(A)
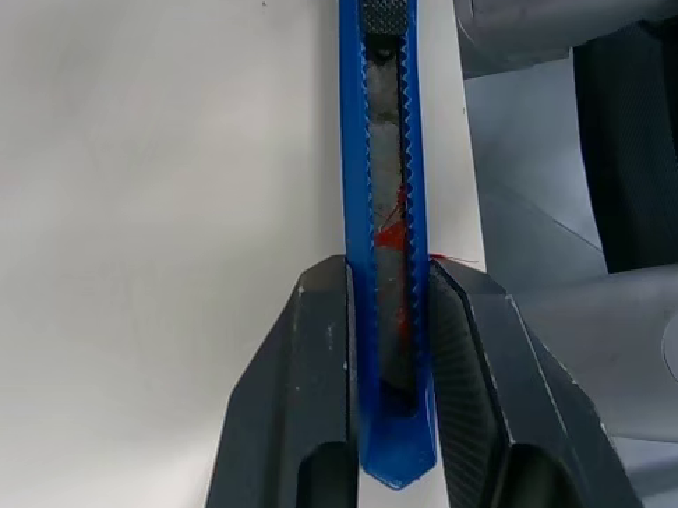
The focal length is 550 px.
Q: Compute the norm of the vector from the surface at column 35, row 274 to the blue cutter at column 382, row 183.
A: About 6.8 cm
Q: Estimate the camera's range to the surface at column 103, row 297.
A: About 10.5 cm
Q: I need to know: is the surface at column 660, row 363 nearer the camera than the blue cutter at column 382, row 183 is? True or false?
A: False
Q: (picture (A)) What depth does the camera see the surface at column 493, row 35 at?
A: About 36.0 cm
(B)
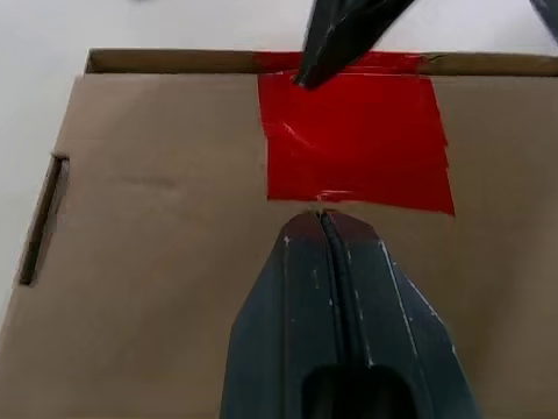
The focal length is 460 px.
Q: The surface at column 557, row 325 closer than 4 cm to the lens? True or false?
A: False
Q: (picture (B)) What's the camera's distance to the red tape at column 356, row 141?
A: About 11.2 cm
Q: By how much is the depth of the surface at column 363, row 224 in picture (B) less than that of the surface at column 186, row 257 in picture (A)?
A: 2.4 cm
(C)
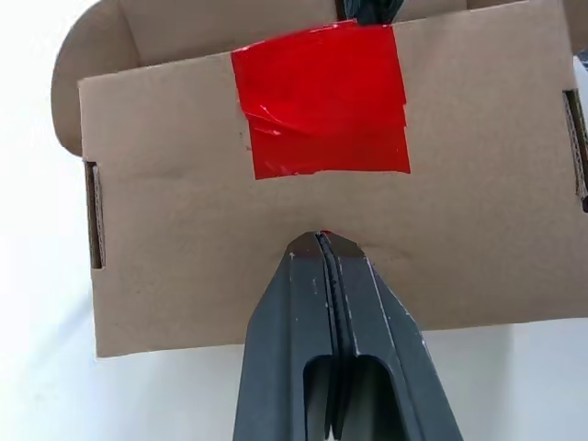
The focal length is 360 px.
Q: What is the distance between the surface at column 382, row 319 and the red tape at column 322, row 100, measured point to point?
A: About 6.8 cm
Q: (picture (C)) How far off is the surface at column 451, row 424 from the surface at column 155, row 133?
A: About 10.5 cm
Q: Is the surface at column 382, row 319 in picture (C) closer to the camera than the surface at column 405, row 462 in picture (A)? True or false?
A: True
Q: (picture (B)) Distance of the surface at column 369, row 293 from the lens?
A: About 6.4 cm
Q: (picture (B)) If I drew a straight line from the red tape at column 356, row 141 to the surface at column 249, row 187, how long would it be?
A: About 2.8 cm
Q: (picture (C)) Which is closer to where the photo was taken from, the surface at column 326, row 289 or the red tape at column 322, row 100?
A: The surface at column 326, row 289
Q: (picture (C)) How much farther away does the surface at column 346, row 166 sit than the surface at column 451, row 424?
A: About 5.2 cm
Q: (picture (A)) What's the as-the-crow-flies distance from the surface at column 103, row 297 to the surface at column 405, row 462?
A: About 6.3 cm
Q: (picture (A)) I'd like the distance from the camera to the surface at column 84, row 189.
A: About 10.7 cm
